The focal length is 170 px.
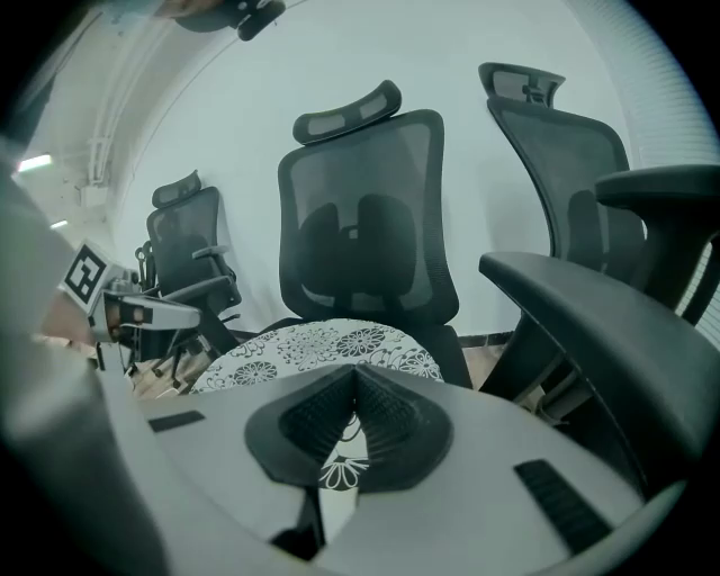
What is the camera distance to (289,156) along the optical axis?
18.87 inches

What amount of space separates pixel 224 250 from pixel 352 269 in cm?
55.3

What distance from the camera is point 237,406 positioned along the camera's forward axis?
48 millimetres

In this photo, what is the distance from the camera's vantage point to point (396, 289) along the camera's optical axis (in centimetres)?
38.5

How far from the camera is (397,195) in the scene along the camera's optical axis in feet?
1.148

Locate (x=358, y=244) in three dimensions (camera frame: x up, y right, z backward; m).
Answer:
(0.096, -0.003, -0.395)

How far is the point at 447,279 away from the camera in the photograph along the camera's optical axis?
12.88 inches

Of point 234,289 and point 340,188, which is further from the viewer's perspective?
point 234,289

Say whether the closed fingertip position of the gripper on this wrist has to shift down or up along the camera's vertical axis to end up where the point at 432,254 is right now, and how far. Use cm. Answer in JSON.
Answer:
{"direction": "up", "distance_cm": 11.6}

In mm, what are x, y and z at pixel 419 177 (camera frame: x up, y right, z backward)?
(243, 134, -332)

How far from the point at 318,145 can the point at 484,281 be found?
2.617 feet

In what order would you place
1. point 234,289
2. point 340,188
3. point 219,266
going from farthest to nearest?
point 234,289 → point 219,266 → point 340,188

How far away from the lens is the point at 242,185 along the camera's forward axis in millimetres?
672

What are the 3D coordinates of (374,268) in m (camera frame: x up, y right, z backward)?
(0.040, 0.034, -0.392)

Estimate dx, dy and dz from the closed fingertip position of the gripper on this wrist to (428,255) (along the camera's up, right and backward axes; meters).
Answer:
(0.114, 0.149, -0.228)

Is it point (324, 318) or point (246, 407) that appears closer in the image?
point (246, 407)

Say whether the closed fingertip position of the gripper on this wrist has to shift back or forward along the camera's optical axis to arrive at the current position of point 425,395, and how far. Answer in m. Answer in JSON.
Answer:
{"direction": "back", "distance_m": 0.047}

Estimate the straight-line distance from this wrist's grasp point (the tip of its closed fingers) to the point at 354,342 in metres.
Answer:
0.204

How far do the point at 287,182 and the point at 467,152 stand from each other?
2.088 feet

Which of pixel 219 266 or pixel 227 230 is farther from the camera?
pixel 227 230

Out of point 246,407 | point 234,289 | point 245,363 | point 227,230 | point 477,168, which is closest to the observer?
point 246,407

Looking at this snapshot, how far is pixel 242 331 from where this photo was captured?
110.9 cm

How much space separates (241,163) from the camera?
2.060 ft

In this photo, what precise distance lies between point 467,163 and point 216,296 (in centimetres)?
113.7

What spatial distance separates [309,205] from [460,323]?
782 mm

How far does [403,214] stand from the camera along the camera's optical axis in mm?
347

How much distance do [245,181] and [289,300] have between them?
2.200 feet
